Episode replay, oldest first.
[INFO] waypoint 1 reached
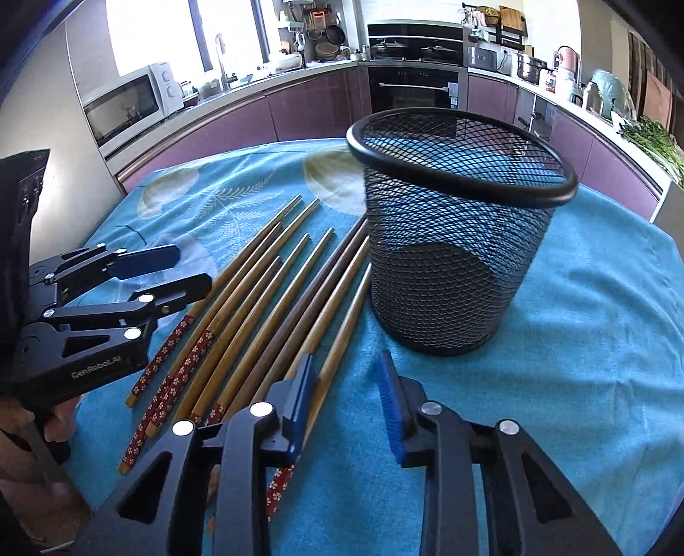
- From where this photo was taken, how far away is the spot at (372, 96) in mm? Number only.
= 1725
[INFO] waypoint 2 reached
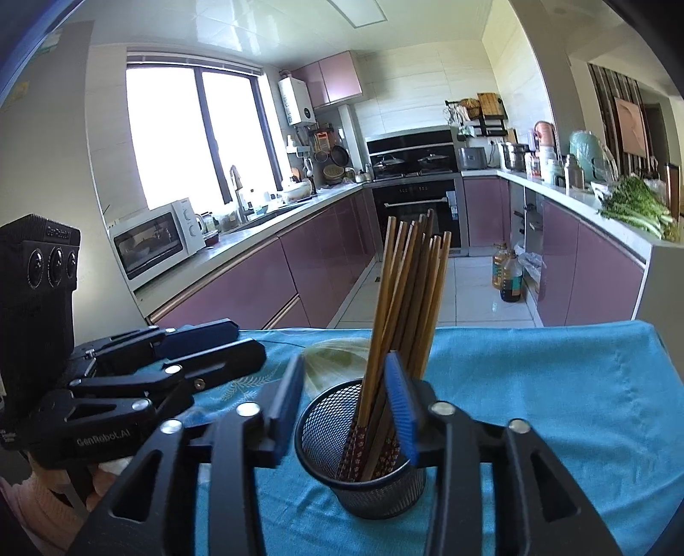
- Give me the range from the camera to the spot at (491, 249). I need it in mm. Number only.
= 2058
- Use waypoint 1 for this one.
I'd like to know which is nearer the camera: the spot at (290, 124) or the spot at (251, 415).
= spot at (251, 415)
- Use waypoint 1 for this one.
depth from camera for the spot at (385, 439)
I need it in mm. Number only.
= 103
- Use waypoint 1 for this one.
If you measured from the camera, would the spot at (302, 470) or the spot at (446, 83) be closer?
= spot at (302, 470)
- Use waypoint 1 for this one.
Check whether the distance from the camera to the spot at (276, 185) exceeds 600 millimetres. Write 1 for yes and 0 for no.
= 0
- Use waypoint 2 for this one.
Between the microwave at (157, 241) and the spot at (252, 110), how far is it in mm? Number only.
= 1810
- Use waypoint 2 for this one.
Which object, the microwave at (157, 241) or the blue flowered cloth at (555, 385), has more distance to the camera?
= microwave
